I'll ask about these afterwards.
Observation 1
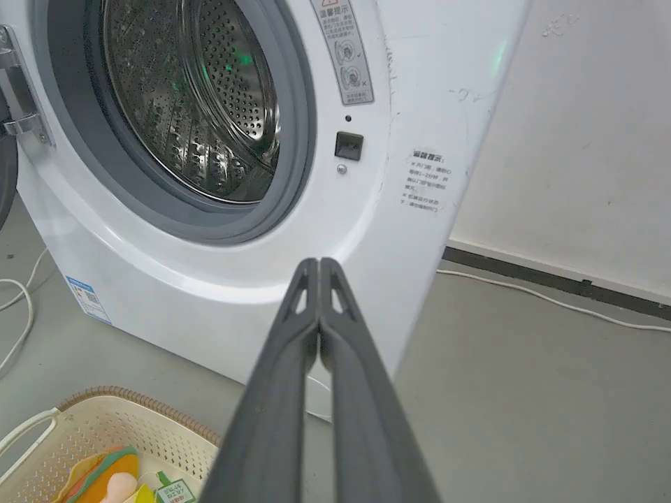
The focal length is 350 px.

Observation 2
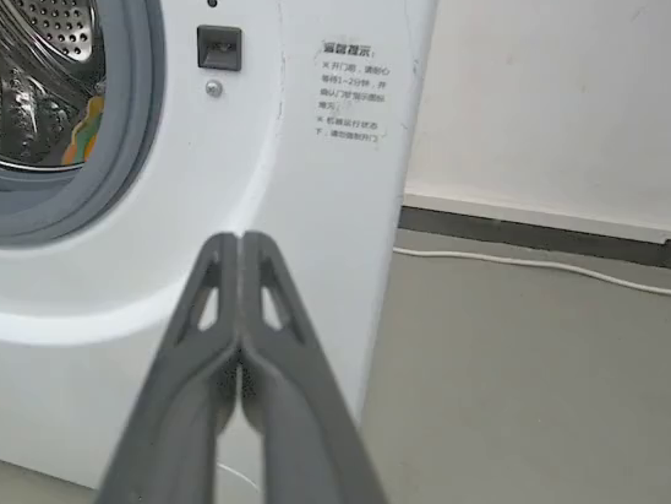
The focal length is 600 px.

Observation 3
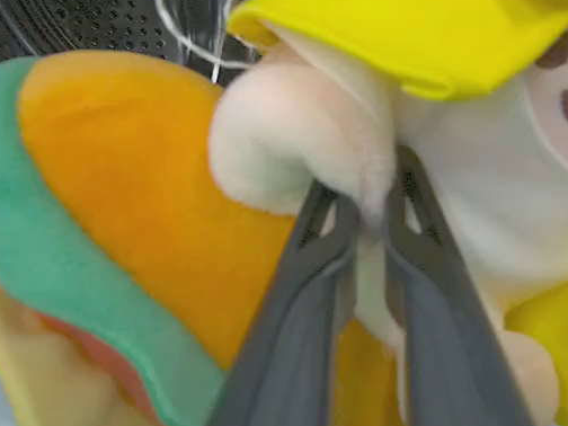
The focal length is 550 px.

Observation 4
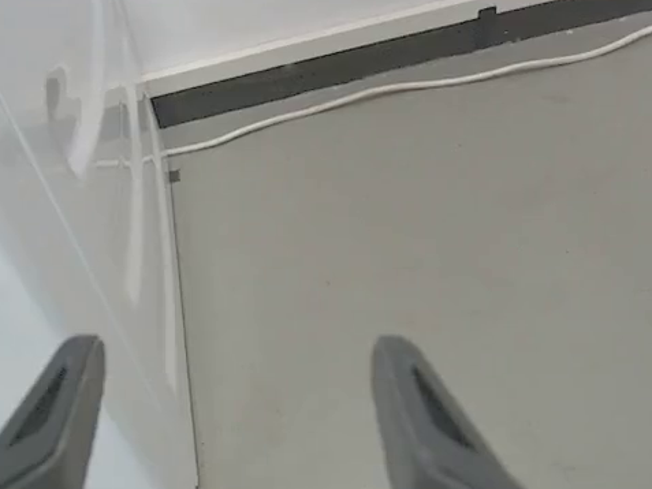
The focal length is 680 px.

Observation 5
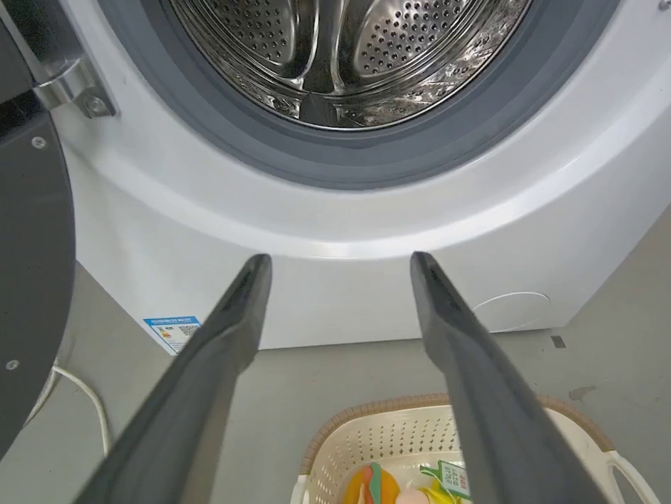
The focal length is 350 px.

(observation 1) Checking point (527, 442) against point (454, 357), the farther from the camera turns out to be point (454, 357).
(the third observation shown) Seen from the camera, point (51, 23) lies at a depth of 57.2 centimetres.
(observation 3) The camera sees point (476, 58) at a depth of 7.2 centimetres.
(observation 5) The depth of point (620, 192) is 30.8 centimetres.
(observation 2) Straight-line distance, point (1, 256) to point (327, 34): 30.2 centimetres.
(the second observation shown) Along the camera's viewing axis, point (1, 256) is 40.9 centimetres out.
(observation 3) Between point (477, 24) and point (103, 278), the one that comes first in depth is point (477, 24).
